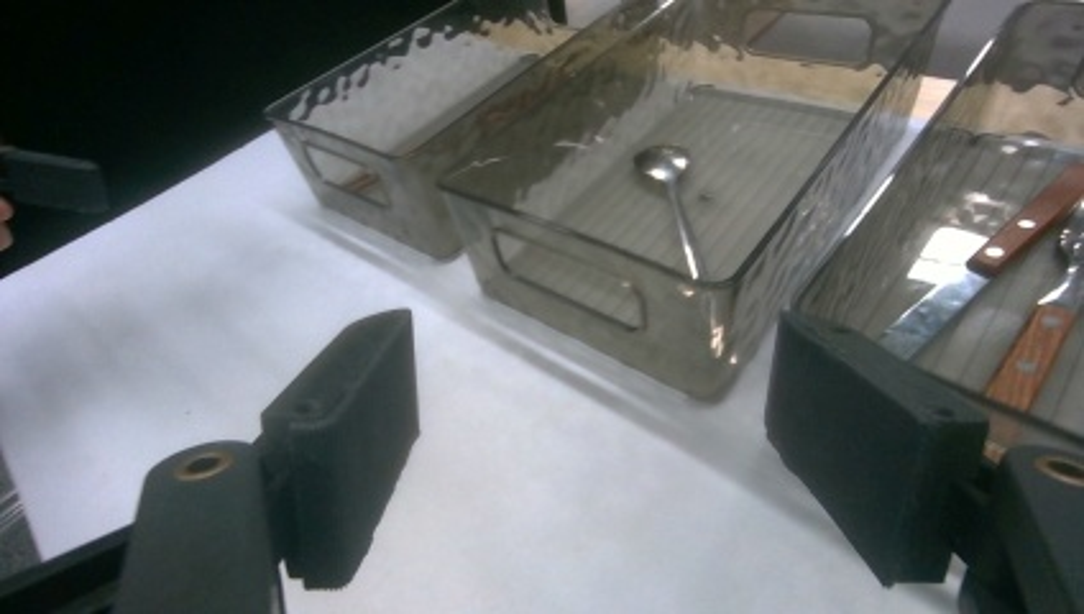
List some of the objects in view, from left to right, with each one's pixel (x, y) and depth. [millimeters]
1. clear gray plastic bin: [371, 136]; 440 mm
2. clear gray plastic bin: [660, 205]; 341 mm
3. metal spoon: [663, 165]; 367 mm
4. clear gray plastic bin: [1013, 126]; 320 mm
5. wooden handled knife: [1054, 203]; 272 mm

